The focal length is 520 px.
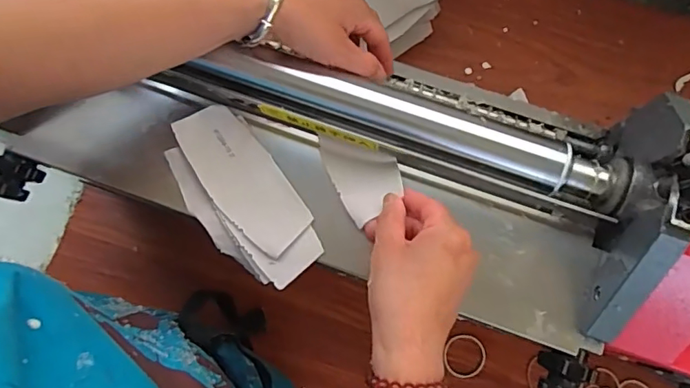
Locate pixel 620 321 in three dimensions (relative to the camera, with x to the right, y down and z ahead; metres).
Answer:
(0.200, 0.093, 0.374)

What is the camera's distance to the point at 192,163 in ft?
1.409

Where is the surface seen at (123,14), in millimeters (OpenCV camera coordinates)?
(-145, -118, 340)

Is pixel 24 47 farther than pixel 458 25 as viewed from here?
No

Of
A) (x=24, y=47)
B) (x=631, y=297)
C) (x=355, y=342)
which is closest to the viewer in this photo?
(x=24, y=47)

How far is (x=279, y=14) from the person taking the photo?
0.377m

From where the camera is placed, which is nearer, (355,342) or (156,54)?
(156,54)

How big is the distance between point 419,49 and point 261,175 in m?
0.328

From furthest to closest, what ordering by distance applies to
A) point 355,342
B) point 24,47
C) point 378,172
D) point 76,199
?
point 76,199 → point 355,342 → point 378,172 → point 24,47

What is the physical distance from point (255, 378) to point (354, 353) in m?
0.138

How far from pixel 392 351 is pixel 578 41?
1.694 ft

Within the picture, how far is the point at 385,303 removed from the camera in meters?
0.328

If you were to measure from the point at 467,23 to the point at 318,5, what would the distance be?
339 mm

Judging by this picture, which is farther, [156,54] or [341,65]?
[341,65]

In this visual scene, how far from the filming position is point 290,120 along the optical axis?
0.415 metres

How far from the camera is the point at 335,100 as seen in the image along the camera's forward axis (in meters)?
0.416

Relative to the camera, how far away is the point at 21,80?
1.079 feet

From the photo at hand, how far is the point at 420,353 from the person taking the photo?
32.0 centimetres

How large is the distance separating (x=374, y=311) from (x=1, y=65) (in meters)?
0.273

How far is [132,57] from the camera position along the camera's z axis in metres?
0.360

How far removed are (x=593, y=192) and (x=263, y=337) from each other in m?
0.402

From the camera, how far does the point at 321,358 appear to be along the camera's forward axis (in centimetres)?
59.4

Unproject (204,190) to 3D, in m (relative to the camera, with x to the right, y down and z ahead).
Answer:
(-0.115, -0.003, 0.427)
